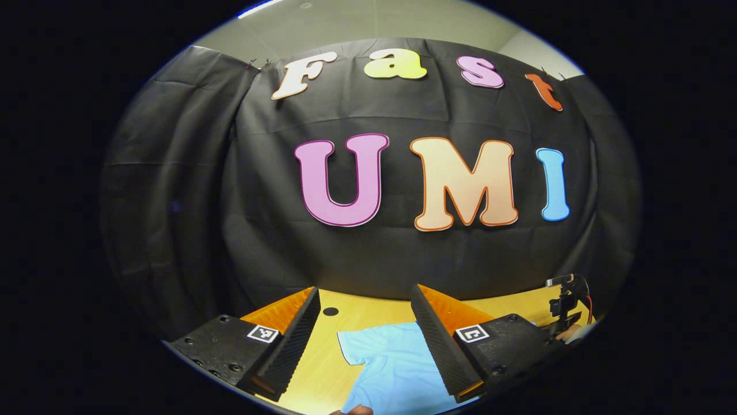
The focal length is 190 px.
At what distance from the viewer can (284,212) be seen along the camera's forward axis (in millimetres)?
582

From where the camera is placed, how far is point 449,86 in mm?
422

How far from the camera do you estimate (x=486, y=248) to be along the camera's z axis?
0.455m

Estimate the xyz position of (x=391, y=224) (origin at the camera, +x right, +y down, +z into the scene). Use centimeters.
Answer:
(6.6, 4.1, 51.1)

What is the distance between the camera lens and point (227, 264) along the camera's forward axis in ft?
2.128

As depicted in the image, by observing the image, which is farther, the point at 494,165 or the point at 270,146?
the point at 270,146

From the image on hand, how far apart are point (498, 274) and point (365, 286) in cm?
46.2

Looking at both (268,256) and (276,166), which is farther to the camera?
(268,256)

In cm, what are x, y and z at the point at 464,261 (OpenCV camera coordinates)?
(28.9, 17.2, 48.1)

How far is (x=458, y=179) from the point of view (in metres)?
0.446

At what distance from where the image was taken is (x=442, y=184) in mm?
458

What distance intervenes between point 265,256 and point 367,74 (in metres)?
0.866

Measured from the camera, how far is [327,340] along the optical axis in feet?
1.255

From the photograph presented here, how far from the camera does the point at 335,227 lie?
21.71 inches

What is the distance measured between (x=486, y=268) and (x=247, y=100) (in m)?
1.272

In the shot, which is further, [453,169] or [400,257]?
[400,257]

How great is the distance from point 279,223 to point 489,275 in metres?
0.741

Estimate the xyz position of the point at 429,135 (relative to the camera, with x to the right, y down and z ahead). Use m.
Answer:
(0.172, -0.240, 0.455)

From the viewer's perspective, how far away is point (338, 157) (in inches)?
20.31

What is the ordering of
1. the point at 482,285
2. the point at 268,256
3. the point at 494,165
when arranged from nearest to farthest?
1. the point at 494,165
2. the point at 482,285
3. the point at 268,256

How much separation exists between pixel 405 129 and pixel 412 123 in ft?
0.103

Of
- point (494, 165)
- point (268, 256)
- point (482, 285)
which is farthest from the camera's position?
point (268, 256)

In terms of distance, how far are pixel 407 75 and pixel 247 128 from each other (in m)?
0.675
